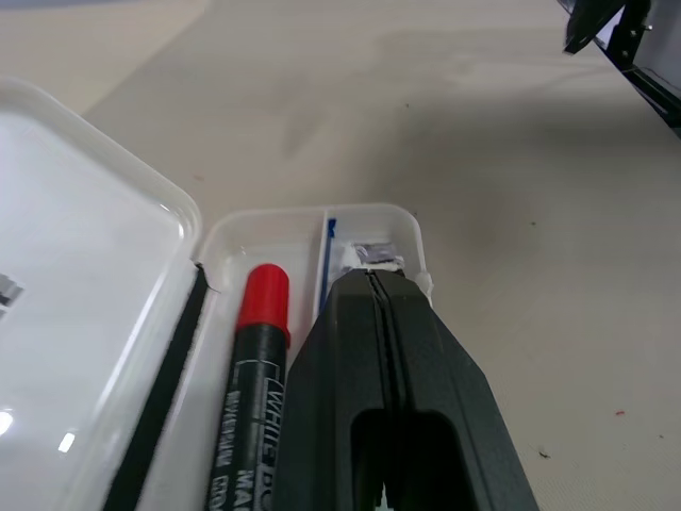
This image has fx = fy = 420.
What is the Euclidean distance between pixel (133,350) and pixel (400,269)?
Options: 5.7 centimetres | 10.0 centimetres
10.0 centimetres
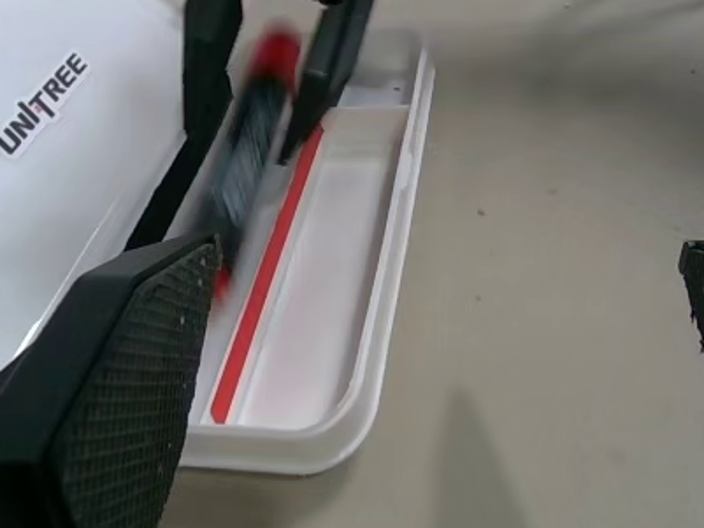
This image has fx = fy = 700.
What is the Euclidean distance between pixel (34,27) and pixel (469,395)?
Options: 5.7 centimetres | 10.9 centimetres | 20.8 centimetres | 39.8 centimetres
20.8 centimetres
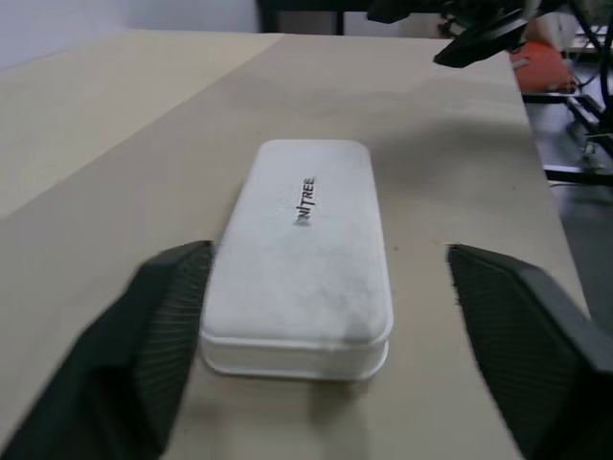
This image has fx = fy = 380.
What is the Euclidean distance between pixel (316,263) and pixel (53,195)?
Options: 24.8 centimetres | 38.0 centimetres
24.8 centimetres
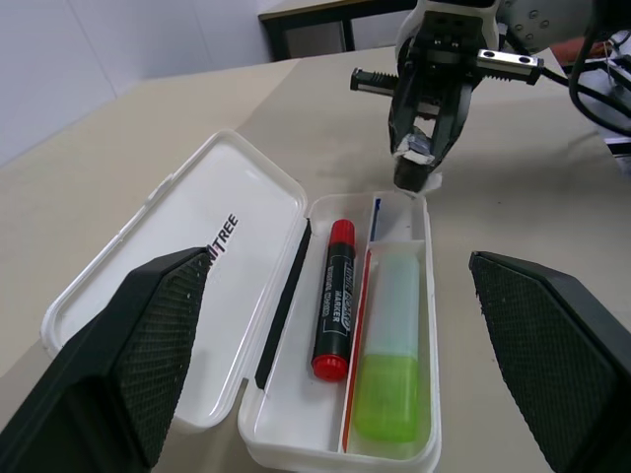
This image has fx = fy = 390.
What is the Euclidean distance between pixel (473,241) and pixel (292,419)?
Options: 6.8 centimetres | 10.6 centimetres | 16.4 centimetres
16.4 centimetres
